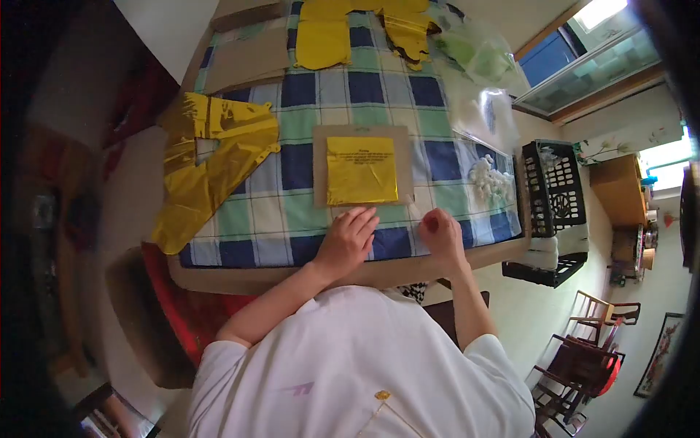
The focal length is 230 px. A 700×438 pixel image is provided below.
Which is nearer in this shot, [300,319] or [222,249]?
[300,319]

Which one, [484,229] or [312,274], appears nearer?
[312,274]

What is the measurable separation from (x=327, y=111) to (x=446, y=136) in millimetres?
263

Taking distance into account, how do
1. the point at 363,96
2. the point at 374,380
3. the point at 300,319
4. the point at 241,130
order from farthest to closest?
the point at 363,96 → the point at 241,130 → the point at 300,319 → the point at 374,380

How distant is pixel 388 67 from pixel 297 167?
1.060 feet

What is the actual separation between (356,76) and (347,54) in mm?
72

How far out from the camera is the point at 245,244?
38.4 cm

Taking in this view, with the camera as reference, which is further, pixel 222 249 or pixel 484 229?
pixel 484 229

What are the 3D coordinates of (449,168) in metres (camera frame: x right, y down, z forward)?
(0.202, -0.105, 0.449)

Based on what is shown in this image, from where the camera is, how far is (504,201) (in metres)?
0.477

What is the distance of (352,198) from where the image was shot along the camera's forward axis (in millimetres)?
410

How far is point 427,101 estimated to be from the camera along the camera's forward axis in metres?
0.449

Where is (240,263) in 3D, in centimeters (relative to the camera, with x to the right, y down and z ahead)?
(-21.6, 8.6, 37.3)

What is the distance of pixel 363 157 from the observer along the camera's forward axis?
412 millimetres

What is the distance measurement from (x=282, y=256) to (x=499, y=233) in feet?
1.602

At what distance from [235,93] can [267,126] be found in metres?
0.130

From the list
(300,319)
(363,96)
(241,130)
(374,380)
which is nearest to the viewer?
(374,380)

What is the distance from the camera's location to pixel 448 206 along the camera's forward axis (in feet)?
1.443

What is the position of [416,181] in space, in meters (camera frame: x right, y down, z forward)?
(0.121, -0.072, 0.436)

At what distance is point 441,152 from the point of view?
450 millimetres

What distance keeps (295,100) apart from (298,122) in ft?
0.180

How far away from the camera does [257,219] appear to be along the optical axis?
0.387 meters

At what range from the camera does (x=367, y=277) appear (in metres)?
0.415
